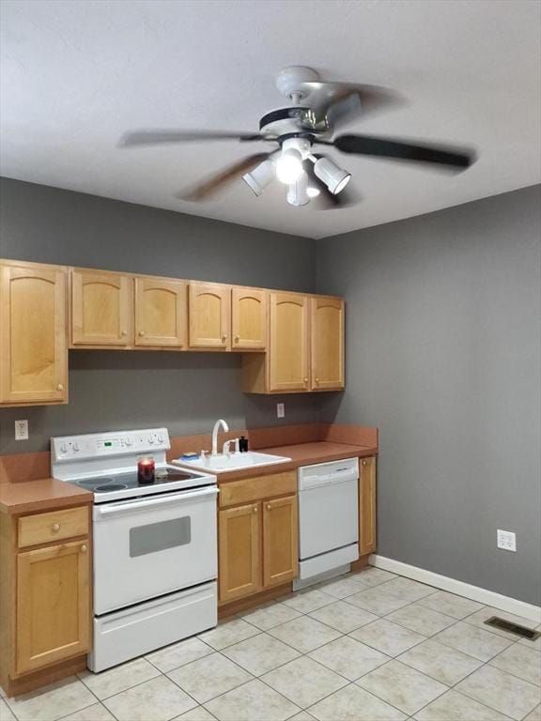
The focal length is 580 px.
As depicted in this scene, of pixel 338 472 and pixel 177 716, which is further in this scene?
pixel 338 472

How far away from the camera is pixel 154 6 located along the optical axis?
5.68ft

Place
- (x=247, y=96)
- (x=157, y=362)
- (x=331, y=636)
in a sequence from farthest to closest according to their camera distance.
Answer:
1. (x=157, y=362)
2. (x=331, y=636)
3. (x=247, y=96)

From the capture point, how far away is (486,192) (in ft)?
11.9

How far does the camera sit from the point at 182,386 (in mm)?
4004

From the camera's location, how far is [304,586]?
399cm

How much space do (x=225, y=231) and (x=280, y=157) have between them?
2.15m

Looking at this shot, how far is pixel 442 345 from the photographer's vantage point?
158 inches

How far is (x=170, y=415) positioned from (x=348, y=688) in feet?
6.50

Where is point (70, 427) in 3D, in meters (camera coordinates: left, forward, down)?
(1.20, 3.45, 0.40)

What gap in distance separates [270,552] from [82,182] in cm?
256

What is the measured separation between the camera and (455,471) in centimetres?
391

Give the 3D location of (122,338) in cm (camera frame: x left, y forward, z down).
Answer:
(87, 337, -13)

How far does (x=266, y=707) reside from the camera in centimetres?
261

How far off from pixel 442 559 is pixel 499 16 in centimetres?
332

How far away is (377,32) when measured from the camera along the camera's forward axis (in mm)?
1872

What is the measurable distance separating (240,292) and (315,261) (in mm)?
1222

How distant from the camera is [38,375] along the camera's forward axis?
3.04 metres

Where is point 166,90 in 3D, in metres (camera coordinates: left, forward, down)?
(0.41, 2.26, -1.06)

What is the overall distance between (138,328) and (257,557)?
1617mm

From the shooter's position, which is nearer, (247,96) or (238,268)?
(247,96)

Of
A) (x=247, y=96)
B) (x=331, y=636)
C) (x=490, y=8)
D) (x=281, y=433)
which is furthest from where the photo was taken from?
(x=281, y=433)
